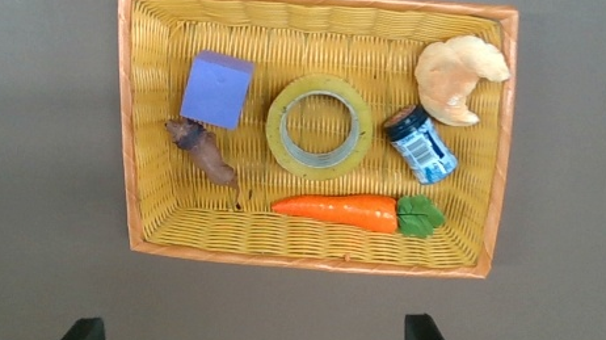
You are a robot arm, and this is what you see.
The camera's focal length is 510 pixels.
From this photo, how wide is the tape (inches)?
The tape: about 4.4 in.
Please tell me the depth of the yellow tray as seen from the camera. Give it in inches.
That's 21.9 in.
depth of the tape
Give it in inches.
About 21.6 in.
